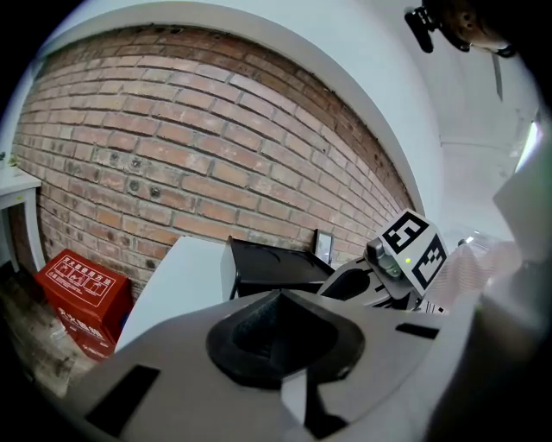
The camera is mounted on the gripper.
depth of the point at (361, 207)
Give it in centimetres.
61.4

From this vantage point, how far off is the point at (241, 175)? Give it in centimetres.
36.9

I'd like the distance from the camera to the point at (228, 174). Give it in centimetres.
35.5

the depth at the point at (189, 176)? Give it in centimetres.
31.4

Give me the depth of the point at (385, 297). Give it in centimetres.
11.0

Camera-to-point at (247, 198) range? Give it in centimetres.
39.4

